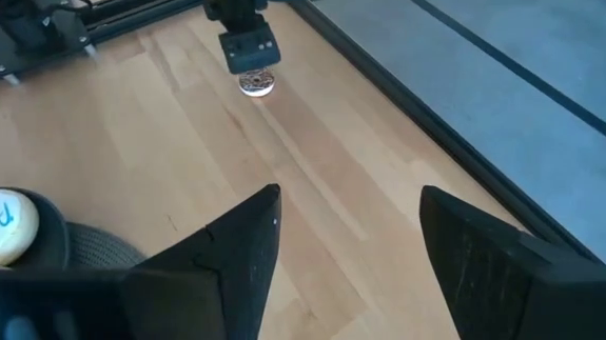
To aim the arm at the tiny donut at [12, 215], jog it thirty-two centimetres left and twelve centimetres down.
